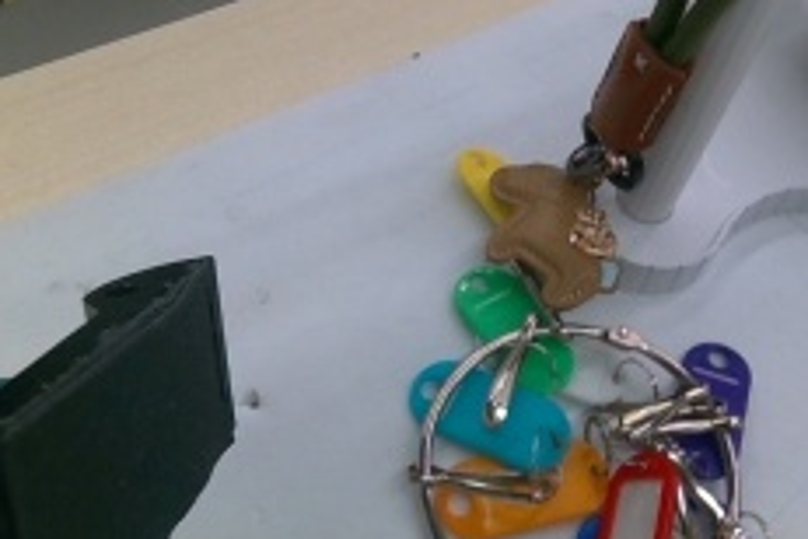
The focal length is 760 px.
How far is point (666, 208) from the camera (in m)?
0.247
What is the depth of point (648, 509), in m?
0.194
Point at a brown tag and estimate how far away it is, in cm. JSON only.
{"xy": [641, 85], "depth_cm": 20.0}
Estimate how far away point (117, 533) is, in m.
0.069
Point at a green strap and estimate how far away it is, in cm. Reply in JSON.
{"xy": [680, 29], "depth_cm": 18.6}
